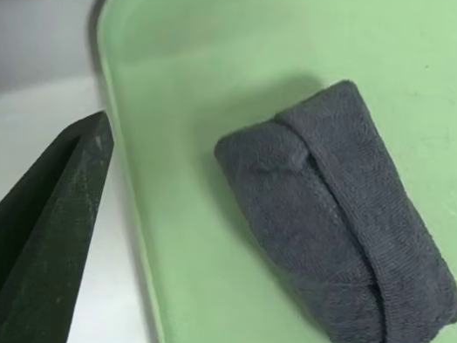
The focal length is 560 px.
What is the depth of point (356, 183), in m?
0.222
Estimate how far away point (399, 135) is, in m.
0.277
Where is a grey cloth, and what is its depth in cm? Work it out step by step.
Pixel: (337, 228)
Edge pixels: (275, 265), (408, 198)
Size in pixels = sqrt((408 - 275)^2 + (265 - 198)^2) = 149 px
True size: about 6.1 cm
Depth = focal length * true size / size in pixels = 560 * 6.1 / 149 = 22.9 cm
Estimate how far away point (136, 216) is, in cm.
26.5
